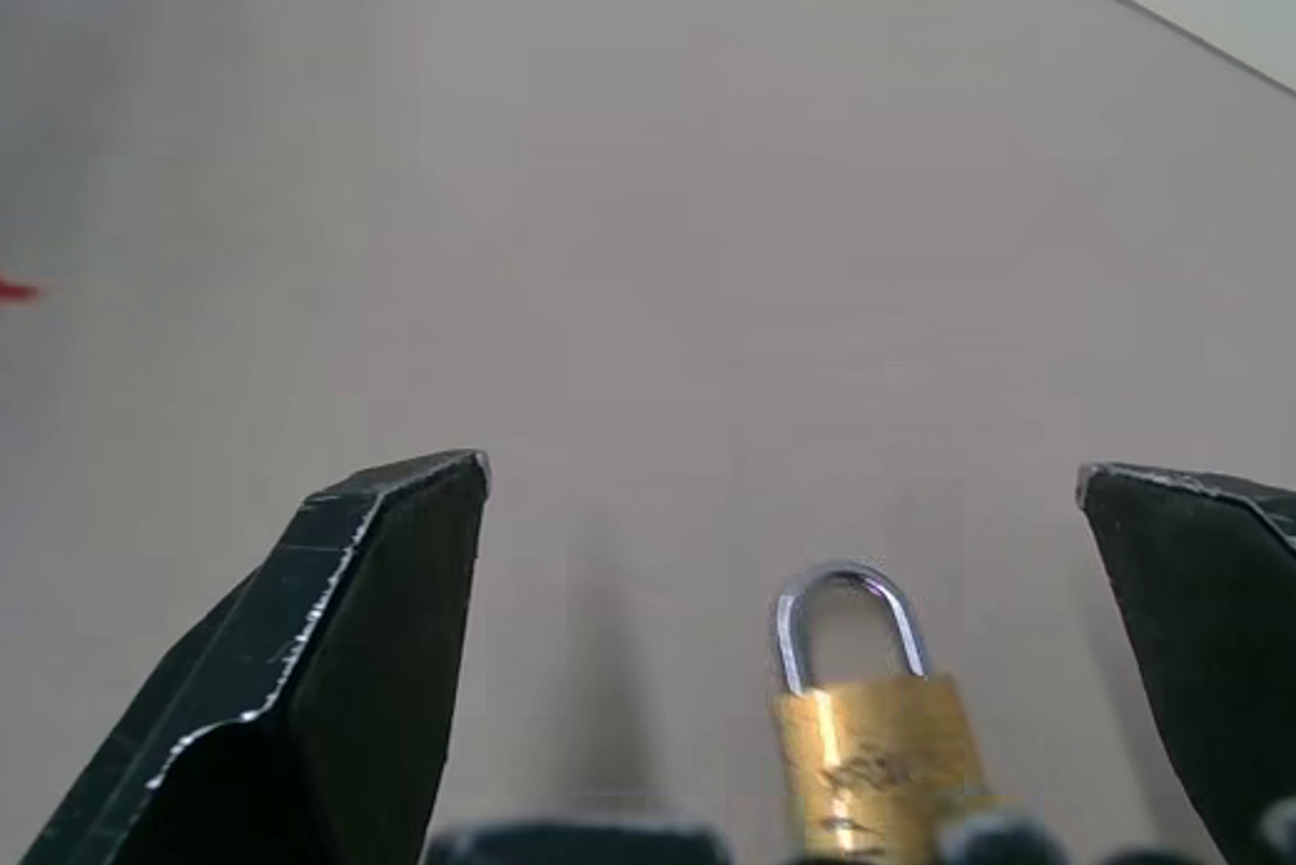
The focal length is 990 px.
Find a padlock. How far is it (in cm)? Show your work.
Pixel: (883, 761)
Endpoints: (783, 748), (955, 688)
Size in pixels = √((955 − 783)² + (748 − 688)²) = 182 px
Actual size ≈ 2.4 cm
Depth = focal length × actual size / size in pixels = 990 × 2.4 / 182 = 13.1 cm
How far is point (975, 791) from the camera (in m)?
0.12
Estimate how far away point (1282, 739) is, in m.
0.07
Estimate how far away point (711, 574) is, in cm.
14.6
